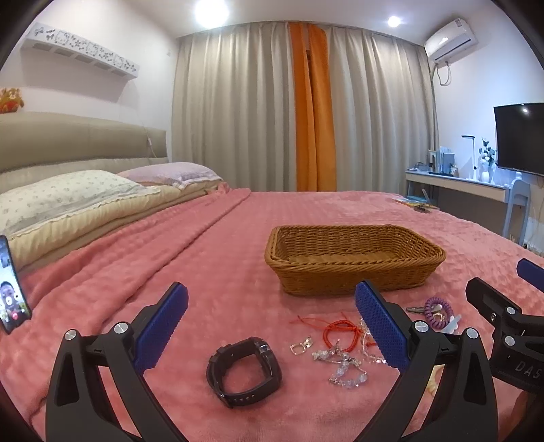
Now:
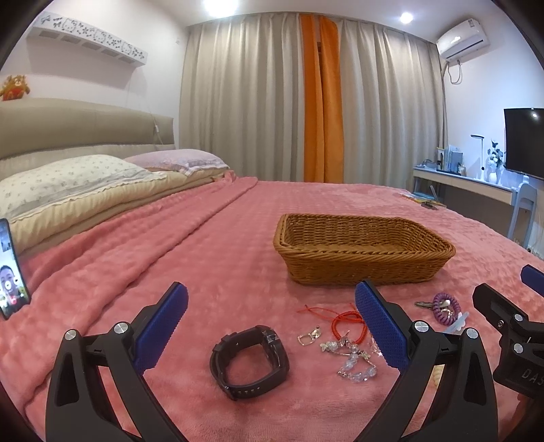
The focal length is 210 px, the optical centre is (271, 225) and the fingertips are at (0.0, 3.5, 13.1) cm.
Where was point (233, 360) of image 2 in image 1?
[228, 371]
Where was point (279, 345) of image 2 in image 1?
[272, 355]
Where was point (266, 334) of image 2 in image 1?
[259, 344]
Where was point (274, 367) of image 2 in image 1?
[267, 375]
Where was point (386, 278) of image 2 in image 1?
[377, 286]
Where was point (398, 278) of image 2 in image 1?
[389, 285]
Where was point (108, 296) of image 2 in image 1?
[107, 311]
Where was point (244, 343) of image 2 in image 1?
[239, 354]
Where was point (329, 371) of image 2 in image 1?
[321, 379]
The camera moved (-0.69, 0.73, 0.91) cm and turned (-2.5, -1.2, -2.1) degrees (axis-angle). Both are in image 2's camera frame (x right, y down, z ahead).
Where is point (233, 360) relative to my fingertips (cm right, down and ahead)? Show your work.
In image 1: (228, 371)
Lens distortion: too large to triangulate
Depth ≈ 15.9 cm
Right of the camera ≈ -3.5 cm
Down from the camera ≈ 12.3 cm
Offset = (right, down, depth) − fingertips = (-3.5, 12.3, 15.9) − (0.0, 3.5, 13.1) = (-3.5, 8.8, 2.8) cm
Between the fingers? no
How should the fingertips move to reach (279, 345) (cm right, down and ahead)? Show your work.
In image 1: (272, 355)
Lens distortion: too large to triangulate
Depth ≈ 14.6 cm
Right of the camera ≈ 0.6 cm
Down from the camera ≈ 9.5 cm
Offset = (right, down, depth) − fingertips = (0.6, 9.5, 14.6) − (0.0, 3.5, 13.1) = (0.6, 6.0, 1.5) cm
Between the fingers? no
